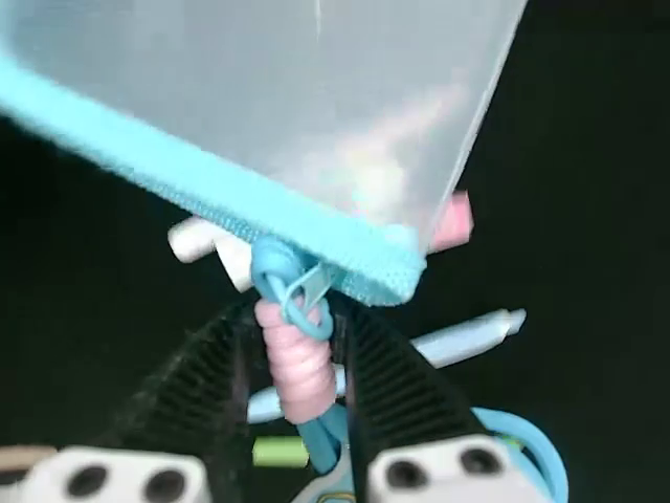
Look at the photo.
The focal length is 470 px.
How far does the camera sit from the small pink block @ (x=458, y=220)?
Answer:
~0.216 meters.
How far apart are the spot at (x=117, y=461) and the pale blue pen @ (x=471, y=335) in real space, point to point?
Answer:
~0.188 meters.
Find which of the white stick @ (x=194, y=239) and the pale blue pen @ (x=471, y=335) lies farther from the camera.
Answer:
The pale blue pen.
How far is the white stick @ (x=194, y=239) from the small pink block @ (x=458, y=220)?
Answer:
~0.116 meters.
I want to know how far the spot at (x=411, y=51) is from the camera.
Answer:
~0.202 meters.
